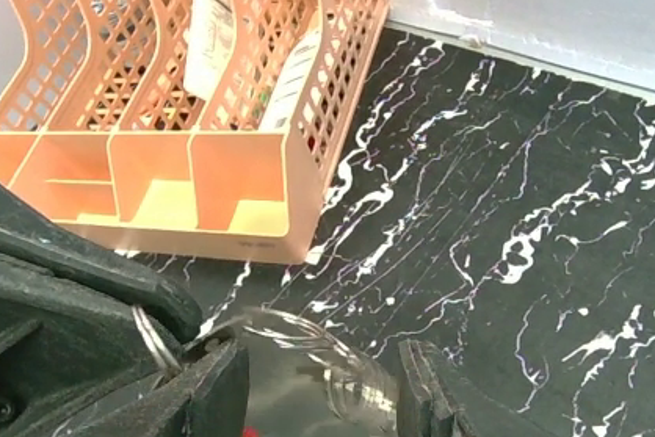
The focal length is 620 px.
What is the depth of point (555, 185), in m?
0.474
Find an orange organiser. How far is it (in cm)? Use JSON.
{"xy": [96, 133], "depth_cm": 51.0}
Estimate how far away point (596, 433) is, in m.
0.376
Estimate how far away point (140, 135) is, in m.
0.498
